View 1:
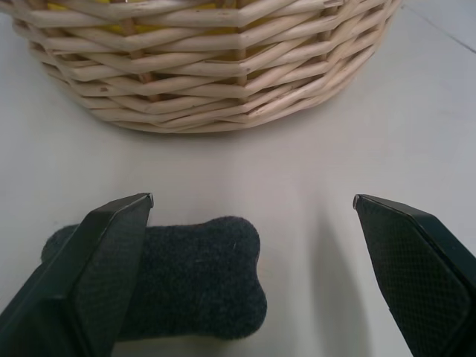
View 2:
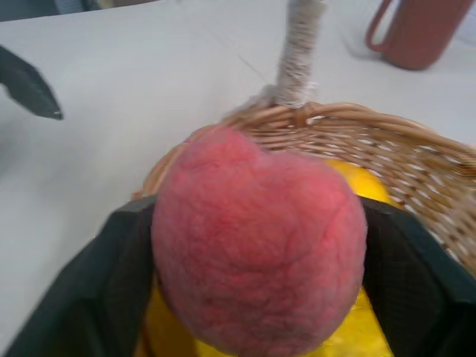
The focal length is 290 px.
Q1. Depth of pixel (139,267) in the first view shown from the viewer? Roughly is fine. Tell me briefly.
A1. Estimated at 85 millimeters.

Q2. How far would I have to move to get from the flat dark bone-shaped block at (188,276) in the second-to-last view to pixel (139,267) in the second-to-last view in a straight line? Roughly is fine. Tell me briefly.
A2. I'd say 18 millimeters.

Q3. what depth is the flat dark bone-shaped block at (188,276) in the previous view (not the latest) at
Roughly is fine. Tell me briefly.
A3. Around 96 millimeters.

